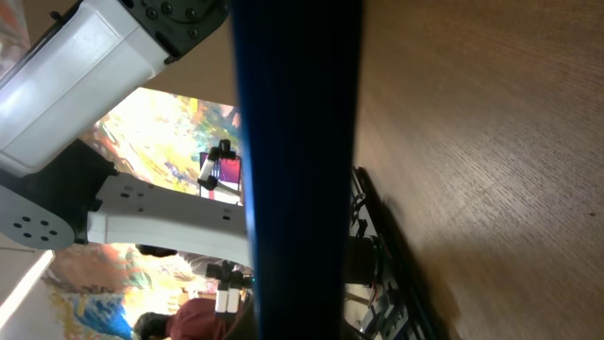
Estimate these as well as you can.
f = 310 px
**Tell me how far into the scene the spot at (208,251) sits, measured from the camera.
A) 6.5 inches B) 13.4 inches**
B)

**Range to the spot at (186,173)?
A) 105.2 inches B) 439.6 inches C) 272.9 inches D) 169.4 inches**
A)

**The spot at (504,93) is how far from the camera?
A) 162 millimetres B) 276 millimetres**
B)

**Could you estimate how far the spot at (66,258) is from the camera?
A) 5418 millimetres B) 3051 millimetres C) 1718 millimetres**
B)

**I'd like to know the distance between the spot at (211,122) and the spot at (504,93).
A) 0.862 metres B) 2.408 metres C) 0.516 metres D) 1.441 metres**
B)

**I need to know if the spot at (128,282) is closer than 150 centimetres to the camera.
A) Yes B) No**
B)

